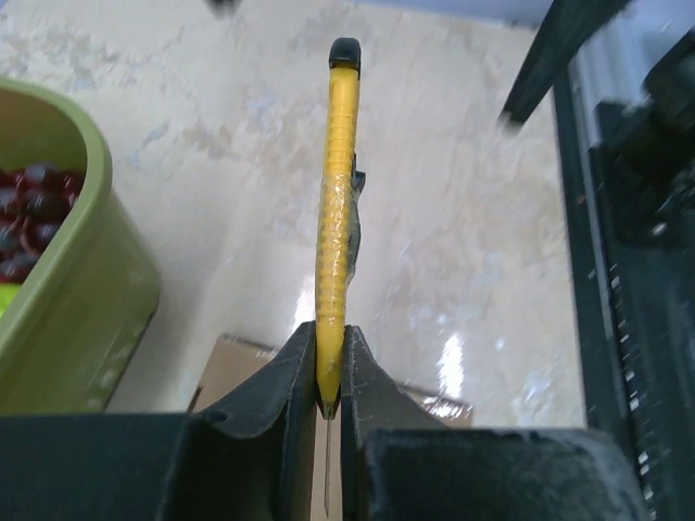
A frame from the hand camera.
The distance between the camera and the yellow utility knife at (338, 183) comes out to 0.130 m.
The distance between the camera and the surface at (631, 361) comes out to 0.370 m.
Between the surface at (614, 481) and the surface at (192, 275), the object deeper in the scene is the surface at (192, 275).
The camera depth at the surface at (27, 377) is 0.209 m.
